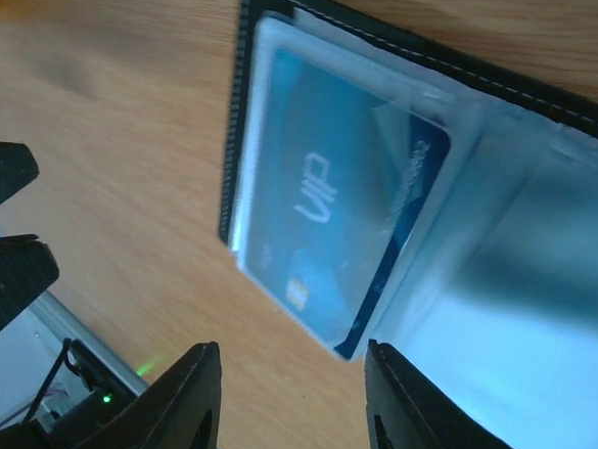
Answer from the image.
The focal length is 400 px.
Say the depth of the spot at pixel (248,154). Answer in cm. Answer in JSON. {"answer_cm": 13.1}
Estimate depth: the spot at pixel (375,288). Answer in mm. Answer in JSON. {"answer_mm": 113}
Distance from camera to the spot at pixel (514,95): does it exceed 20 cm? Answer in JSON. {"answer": false}
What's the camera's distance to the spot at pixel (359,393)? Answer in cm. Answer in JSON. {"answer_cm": 16.6}
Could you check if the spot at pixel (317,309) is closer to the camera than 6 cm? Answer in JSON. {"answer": false}
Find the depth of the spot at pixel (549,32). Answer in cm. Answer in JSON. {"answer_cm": 7.6}
